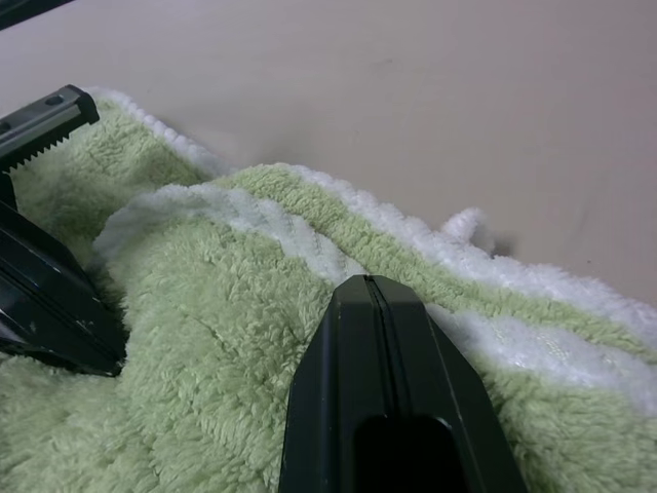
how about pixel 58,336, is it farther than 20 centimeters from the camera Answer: Nope
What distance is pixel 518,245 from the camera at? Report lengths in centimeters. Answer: About 12.7 centimeters
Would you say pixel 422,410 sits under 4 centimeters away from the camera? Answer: Nope
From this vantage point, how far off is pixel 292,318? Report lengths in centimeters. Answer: About 9.1 centimeters
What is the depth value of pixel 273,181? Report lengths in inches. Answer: About 5.0 inches
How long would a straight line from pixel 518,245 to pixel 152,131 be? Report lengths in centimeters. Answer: About 14.9 centimeters
